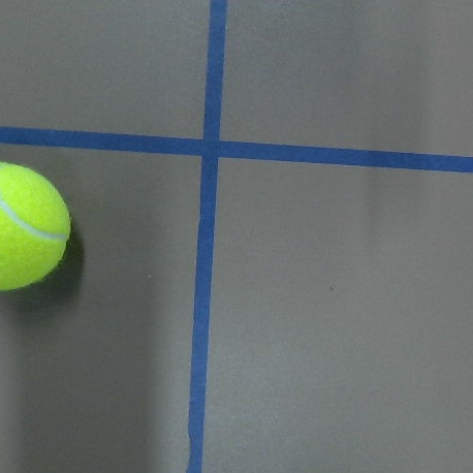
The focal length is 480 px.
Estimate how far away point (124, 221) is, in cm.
29.7
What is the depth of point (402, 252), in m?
0.31
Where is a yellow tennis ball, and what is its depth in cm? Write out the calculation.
Pixel: (4, 214)
Endpoints: (5, 163), (5, 289)
Size in pixels = 289 - 163 = 126 px
Physical size ~ 6.6 cm
Distance from the camera = focal length * physical size / size in pixels = 480 * 6.6 / 126 = 25.1 cm
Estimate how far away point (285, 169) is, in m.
0.30
